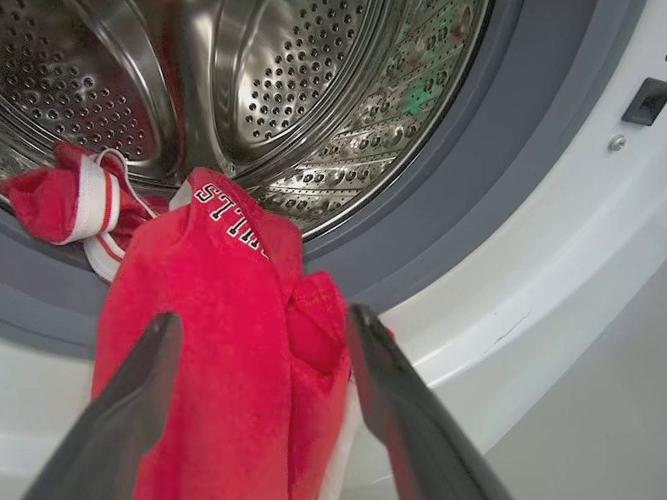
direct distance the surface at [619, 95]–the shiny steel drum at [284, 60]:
31cm
